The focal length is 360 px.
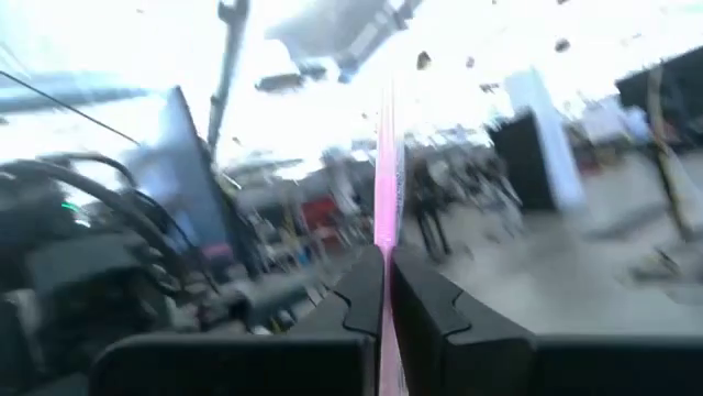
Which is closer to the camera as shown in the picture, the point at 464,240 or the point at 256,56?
the point at 256,56

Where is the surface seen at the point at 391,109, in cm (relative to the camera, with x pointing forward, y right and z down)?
(12.8, 1.5, -3.2)

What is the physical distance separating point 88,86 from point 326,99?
8.955ft

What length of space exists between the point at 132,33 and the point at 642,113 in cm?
473.1

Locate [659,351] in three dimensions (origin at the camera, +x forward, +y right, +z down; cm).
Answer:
(3.6, 3.1, 1.5)

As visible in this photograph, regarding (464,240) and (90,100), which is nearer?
(90,100)

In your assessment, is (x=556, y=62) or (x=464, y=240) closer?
(x=556, y=62)

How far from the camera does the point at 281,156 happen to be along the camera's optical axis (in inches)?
194.09

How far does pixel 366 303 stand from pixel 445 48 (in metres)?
5.520

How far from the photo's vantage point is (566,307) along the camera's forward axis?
259.6cm

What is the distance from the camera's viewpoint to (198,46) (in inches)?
151.72

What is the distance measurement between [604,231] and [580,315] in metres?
2.031

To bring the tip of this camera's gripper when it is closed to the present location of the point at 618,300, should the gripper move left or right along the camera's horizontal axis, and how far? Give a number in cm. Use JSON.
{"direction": "right", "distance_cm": 184.2}

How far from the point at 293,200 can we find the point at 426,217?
1885mm

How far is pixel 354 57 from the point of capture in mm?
4788

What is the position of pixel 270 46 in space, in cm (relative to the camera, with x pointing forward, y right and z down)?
(438.0, -97.6, -187.9)

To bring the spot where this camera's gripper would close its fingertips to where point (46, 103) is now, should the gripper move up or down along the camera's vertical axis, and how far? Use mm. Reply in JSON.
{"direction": "up", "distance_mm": 881}

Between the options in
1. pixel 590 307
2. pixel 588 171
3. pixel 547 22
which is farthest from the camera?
pixel 588 171

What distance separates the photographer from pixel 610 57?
4.469 m

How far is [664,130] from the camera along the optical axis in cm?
292.6

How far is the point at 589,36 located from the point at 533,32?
26.31 inches

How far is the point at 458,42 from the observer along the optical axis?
4951 mm

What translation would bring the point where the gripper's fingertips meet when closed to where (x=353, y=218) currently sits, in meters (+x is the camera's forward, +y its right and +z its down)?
(5.329, 0.030, 0.252)

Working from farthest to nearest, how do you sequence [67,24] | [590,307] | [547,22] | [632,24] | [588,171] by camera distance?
[588,171], [547,22], [632,24], [67,24], [590,307]

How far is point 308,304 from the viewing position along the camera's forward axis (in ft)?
3.359

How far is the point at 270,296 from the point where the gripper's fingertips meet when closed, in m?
0.922

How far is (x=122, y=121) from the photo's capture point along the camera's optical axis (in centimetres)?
346.7
